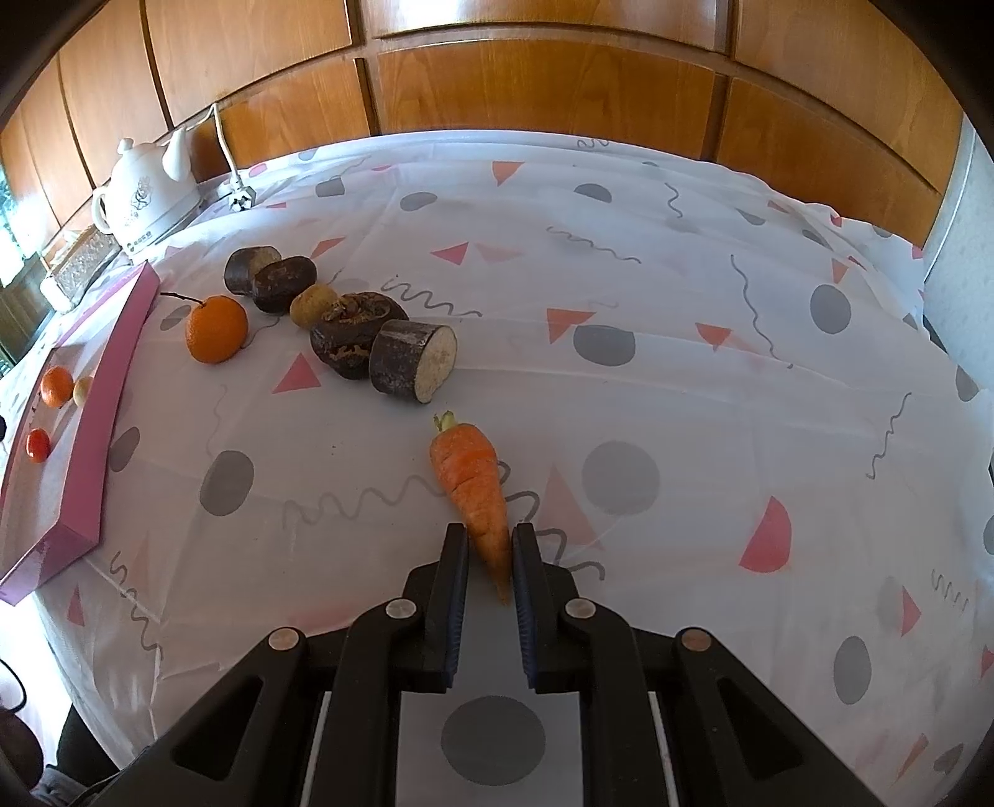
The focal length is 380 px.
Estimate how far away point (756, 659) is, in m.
0.091
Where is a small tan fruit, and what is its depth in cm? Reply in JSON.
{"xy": [315, 301], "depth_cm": 17.4}
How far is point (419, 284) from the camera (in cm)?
20.5
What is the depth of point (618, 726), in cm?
4.5
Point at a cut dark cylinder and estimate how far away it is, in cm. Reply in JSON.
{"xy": [412, 357], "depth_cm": 13.8}
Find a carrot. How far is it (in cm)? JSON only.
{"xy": [464, 458], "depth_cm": 12.6}
